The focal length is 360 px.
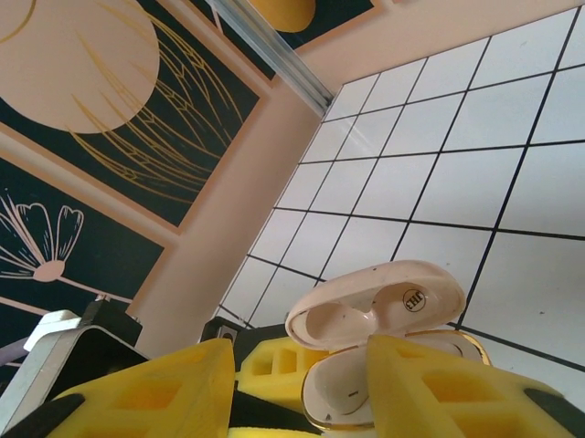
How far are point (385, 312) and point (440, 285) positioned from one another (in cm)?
1.8

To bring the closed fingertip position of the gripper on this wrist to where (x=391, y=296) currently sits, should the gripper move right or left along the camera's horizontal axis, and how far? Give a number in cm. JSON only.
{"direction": "right", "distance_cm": 2.7}

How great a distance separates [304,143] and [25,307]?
58.3 centimetres

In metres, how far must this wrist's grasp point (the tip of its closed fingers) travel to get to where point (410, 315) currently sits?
0.035

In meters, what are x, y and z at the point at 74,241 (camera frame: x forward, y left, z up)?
(0.568, 0.345, -0.029)

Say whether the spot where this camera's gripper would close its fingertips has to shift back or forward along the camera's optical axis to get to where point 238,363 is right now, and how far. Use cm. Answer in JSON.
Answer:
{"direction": "forward", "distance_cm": 5.4}

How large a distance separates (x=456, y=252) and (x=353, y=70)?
46.8 cm

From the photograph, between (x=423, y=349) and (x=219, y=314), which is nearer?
(x=423, y=349)

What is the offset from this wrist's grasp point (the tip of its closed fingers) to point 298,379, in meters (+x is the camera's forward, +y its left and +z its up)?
(0.035, 0.000, -0.021)

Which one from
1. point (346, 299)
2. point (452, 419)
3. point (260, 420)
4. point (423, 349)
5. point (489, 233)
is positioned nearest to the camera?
point (452, 419)

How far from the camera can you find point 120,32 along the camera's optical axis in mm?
582

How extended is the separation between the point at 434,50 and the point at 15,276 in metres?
0.727

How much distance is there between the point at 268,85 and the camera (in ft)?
2.425

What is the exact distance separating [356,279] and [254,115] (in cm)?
67.3

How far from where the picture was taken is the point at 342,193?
548 mm

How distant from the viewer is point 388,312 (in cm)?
10.6

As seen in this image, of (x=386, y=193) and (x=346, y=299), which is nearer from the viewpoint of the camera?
(x=346, y=299)

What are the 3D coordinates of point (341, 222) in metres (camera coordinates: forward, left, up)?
(0.514, -0.070, 0.001)

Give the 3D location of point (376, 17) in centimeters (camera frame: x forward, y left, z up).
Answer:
(56.2, -13.2, 32.2)

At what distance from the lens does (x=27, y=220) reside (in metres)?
0.532

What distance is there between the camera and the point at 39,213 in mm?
540

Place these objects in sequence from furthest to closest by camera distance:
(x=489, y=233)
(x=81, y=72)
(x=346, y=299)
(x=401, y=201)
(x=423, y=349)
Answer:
1. (x=81, y=72)
2. (x=401, y=201)
3. (x=489, y=233)
4. (x=346, y=299)
5. (x=423, y=349)

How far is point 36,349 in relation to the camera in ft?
0.389

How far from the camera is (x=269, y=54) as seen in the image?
719mm

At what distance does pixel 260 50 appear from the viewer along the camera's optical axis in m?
0.711

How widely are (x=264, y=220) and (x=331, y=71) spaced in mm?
330

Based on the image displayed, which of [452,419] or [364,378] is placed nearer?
[452,419]
